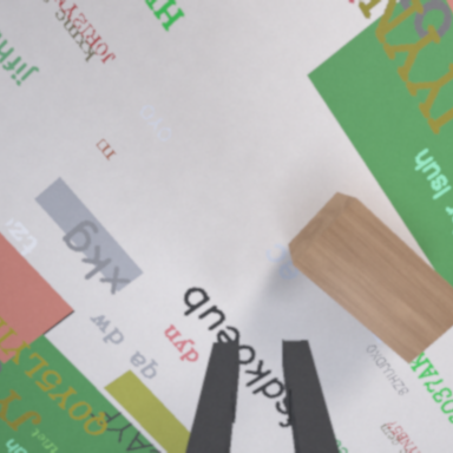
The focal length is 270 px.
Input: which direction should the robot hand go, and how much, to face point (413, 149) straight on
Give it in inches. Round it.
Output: right: 3, up: 3
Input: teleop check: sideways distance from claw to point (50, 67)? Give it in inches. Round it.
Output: left: 3
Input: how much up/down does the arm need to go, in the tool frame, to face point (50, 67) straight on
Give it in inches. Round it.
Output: up: 4
